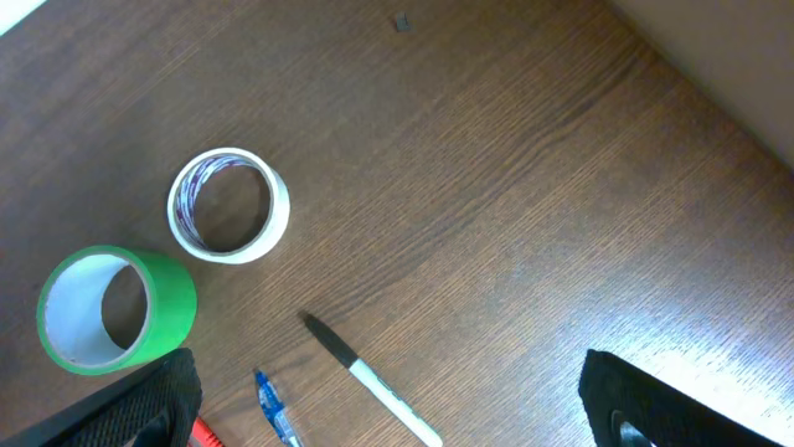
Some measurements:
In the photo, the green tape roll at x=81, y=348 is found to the left of the gripper.
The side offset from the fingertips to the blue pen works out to 93 millimeters to the left.
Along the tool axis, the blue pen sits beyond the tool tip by 144 millimeters.
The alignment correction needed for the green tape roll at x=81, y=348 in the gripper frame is 229 millimeters to the left and 133 millimeters down.
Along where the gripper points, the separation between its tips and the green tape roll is 153 millimeters.
